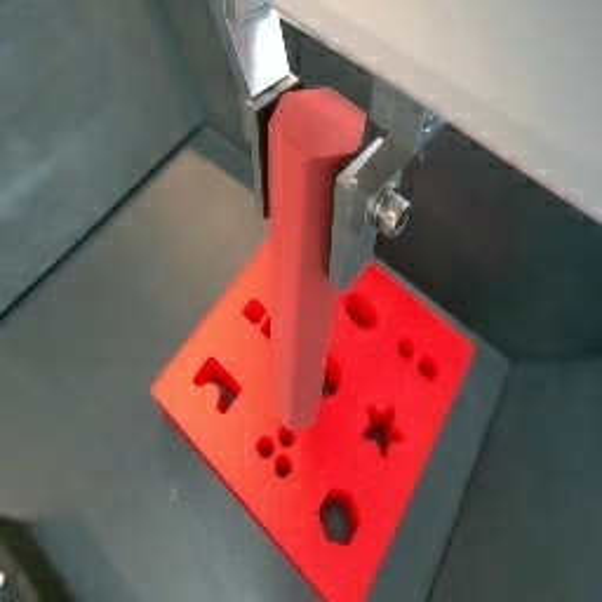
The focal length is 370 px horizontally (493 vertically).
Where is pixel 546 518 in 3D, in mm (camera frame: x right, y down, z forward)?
(210, 136, 303)

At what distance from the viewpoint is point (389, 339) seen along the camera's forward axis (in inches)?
14.73

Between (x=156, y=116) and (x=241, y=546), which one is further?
(x=156, y=116)

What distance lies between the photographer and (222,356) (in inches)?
14.22

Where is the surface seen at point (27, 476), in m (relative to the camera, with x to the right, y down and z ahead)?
(-0.264, 0.130, 0.358)

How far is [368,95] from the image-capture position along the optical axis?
39.4 centimetres

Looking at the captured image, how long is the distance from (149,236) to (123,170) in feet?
0.273

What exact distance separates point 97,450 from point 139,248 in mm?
192

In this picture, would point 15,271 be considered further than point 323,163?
Yes

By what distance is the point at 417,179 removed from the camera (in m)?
0.403

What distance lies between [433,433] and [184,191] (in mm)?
389

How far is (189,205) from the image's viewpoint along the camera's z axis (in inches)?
19.64

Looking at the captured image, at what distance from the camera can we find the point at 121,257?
0.463 metres

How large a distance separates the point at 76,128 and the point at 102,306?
179mm

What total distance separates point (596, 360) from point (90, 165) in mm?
596

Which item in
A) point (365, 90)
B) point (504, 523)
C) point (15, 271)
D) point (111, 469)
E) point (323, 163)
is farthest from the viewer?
point (15, 271)

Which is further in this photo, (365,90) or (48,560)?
(365,90)

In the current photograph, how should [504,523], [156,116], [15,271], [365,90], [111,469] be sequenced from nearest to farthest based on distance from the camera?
[504,523], [111,469], [365,90], [15,271], [156,116]

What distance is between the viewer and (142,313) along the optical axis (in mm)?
433

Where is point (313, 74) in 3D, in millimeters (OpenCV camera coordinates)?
(23, -197, 422)

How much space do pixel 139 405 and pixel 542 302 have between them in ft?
1.398

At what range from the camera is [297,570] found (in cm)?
33.4

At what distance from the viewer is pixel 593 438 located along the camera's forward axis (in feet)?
1.030
